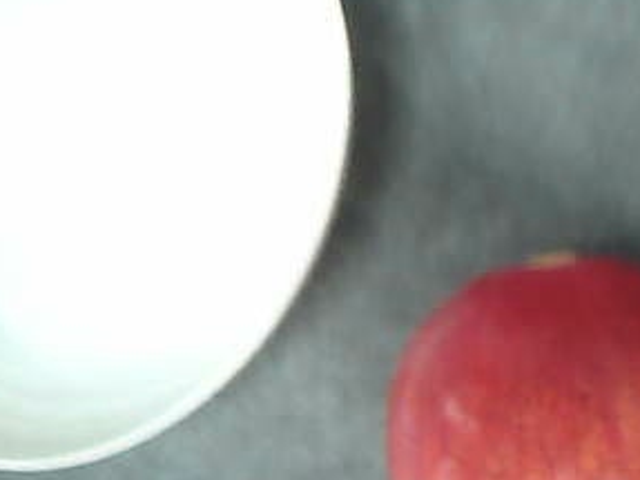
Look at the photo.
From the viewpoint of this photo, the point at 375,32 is 301 millimetres away.
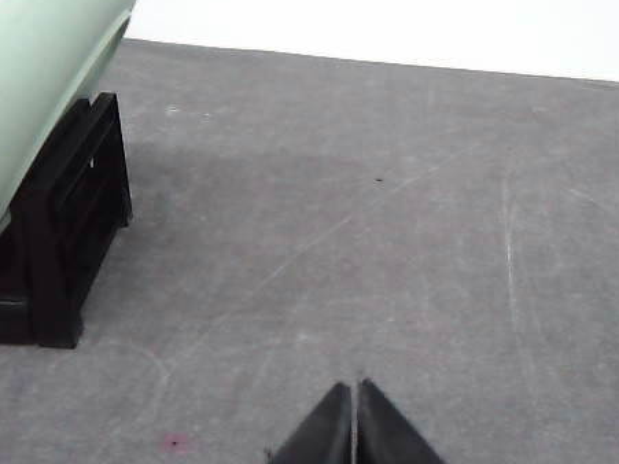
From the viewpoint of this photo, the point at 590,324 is 325 millimetres away.
